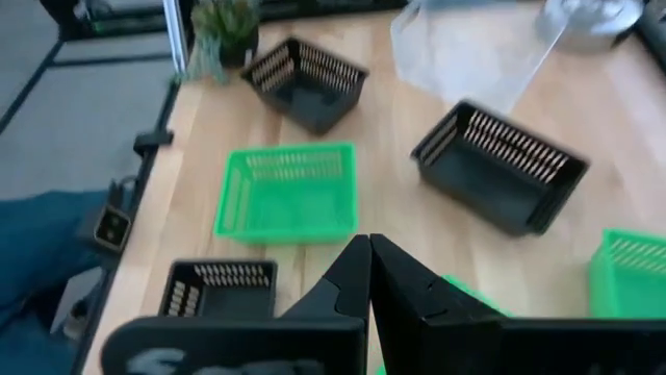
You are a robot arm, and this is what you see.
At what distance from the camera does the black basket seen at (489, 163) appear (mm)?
417 millimetres.

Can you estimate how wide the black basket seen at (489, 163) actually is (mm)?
154 millimetres.

